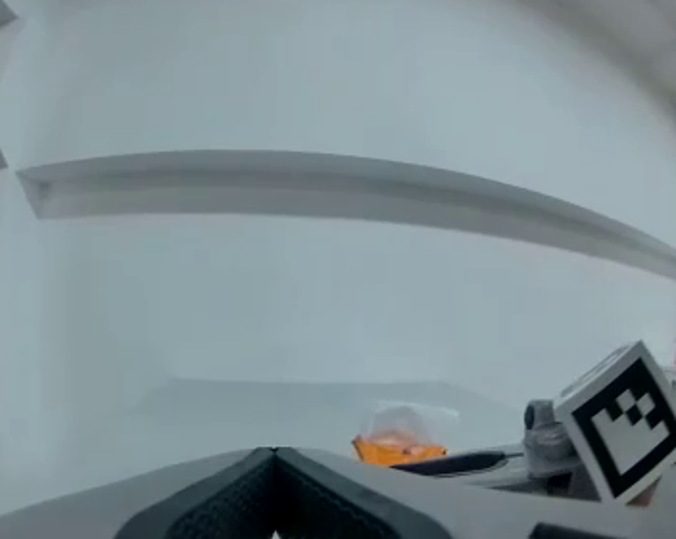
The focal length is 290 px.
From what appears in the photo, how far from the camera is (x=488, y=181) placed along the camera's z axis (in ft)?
3.445

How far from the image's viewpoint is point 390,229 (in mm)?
1090

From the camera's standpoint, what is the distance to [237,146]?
0.831 m

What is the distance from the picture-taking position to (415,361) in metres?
1.062

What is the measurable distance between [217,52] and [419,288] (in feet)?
3.646

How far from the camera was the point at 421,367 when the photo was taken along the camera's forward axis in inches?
41.99

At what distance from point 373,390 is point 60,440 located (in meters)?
1.225

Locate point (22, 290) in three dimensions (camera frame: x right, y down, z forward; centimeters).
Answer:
(-112.2, 3.6, 66.5)

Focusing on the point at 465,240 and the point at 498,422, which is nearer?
the point at 498,422

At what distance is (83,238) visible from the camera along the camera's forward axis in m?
0.808

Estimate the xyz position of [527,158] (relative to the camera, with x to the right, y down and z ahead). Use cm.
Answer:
(76.7, -45.4, 110.1)

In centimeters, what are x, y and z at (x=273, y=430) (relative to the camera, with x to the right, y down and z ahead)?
(-13.0, 35.1, 55.7)

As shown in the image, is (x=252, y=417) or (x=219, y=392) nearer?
(x=252, y=417)

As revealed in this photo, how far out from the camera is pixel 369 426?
15.32 inches

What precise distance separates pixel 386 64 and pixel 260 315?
40.11 inches

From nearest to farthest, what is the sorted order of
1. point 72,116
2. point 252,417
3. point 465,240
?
point 252,417 → point 72,116 → point 465,240

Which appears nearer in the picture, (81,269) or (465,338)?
(81,269)

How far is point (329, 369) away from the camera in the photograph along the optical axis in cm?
97.7

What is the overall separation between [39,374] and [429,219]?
1.637 metres

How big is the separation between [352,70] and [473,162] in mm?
526

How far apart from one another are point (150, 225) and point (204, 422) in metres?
0.712

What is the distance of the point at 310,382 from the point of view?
95.3 centimetres

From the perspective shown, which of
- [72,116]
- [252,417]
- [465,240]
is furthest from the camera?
[465,240]
